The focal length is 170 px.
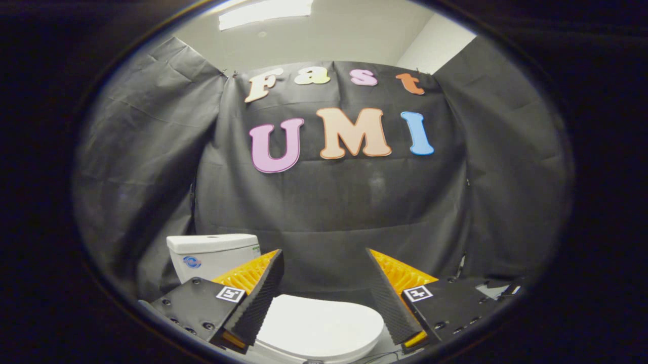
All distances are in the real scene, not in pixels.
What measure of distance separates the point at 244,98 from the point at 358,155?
2.848 feet

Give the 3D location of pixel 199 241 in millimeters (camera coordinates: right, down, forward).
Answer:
(-379, 179, 359)

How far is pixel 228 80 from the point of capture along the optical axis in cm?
83.7

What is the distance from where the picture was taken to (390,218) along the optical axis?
2.418 ft

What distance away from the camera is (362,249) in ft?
2.366

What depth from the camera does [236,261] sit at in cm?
47.5

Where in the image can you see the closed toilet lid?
(318, 328)

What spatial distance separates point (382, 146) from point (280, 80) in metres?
0.815

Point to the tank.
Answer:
(212, 253)

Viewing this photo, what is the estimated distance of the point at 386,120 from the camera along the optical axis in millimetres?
779

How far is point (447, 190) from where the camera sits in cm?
74.0

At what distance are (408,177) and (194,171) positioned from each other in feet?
3.801

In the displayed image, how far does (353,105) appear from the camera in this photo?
78.2 centimetres

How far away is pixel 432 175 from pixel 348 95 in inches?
26.81

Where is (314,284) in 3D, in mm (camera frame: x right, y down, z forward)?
(-66, 546, 695)

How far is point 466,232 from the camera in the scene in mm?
675
